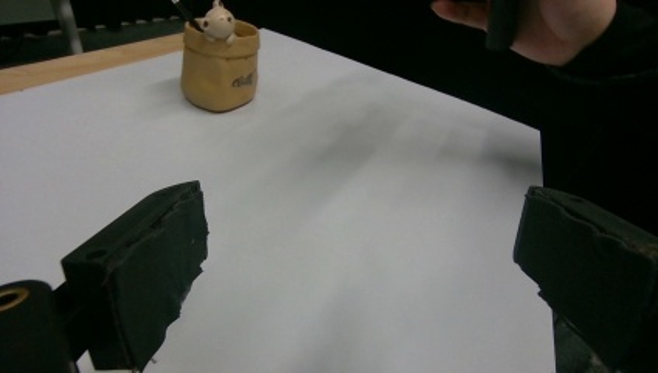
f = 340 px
> What distance is the cup @ x=219, y=66 from the camera at in mm? Roughly is fine. Digits only.
334
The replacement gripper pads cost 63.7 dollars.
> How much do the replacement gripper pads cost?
The replacement gripper pads cost 63.7 dollars.
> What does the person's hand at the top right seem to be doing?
Holding a dark object
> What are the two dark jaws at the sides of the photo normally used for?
Gripping and picking things up
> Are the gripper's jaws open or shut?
Open
